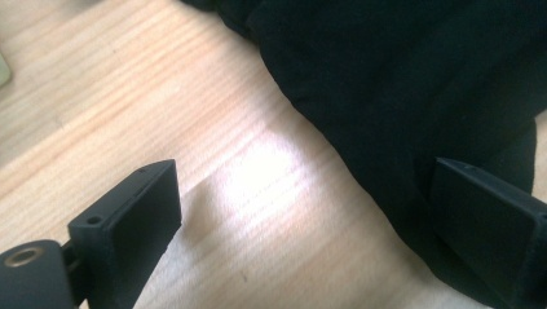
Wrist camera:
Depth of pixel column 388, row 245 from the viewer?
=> Depth: 3.9 in.
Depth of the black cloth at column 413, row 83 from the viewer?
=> Depth: 4.1 in.
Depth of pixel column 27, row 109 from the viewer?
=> Depth: 5.0 in.
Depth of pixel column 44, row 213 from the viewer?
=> Depth: 4.4 in.
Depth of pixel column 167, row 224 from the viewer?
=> Depth: 3.2 in.
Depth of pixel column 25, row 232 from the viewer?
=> Depth: 4.3 in.
